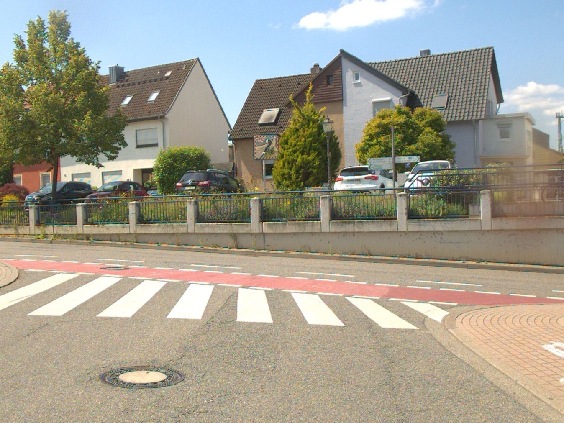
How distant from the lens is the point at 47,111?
27722 millimetres

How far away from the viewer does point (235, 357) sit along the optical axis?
23.1ft

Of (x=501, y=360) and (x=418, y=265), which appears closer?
(x=501, y=360)

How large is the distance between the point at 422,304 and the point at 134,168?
4345 cm

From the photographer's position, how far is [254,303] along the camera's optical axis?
11.1 m

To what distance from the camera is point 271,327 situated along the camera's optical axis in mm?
8845

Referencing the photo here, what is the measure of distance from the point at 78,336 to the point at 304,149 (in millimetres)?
31968

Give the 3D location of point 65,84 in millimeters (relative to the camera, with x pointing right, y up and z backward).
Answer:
(-9449, 5292, -29048)

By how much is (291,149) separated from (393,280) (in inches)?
937

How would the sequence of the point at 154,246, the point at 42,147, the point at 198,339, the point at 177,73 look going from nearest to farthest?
the point at 198,339 → the point at 154,246 → the point at 42,147 → the point at 177,73

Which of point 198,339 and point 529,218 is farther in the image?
point 529,218

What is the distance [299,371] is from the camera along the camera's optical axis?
645 centimetres

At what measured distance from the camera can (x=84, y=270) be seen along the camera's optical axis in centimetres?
1584

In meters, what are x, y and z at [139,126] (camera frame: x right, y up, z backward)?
(-11.18, 6.33, -52.30)

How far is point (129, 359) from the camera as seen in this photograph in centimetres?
675

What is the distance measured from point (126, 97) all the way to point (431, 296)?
152ft

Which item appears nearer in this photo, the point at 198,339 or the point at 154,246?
the point at 198,339

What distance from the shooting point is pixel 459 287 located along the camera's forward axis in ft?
48.8

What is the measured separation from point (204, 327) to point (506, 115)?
3632 cm

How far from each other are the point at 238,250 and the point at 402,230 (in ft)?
18.6

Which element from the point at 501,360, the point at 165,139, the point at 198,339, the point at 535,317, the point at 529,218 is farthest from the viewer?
the point at 165,139

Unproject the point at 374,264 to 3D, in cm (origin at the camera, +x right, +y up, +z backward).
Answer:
(282, -154, -2079)

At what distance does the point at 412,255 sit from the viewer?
22141mm
